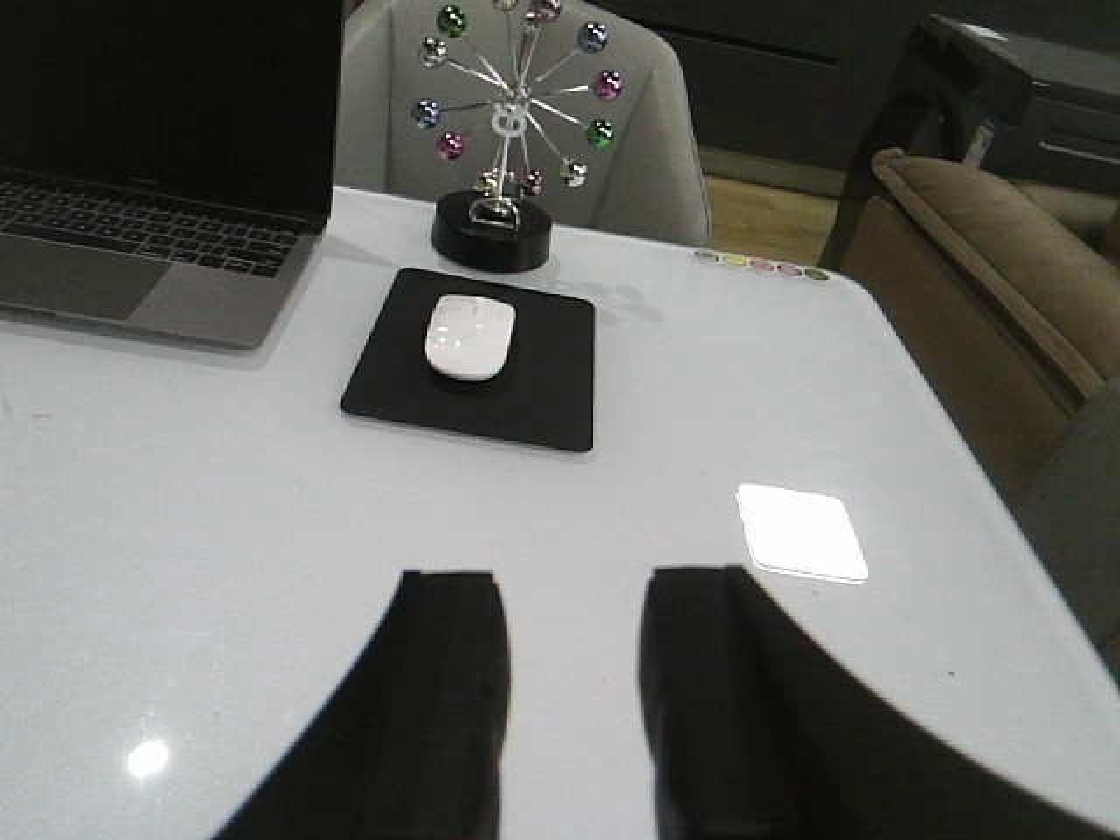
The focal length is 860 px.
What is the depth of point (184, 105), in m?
0.696
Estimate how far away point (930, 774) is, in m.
0.065
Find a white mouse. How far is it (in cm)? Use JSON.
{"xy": [468, 328], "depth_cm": 60.6}
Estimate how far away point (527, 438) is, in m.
0.552
